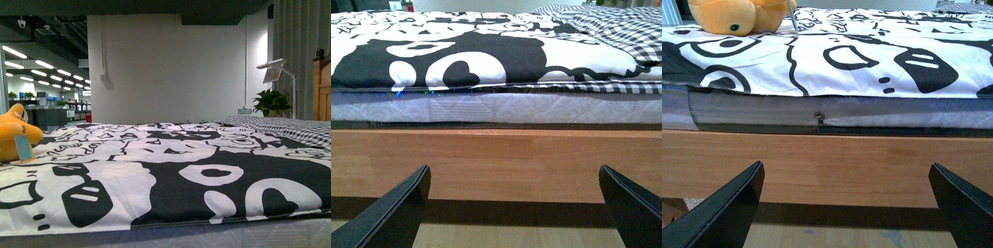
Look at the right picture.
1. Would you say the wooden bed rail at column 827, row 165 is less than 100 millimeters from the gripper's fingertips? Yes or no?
No.
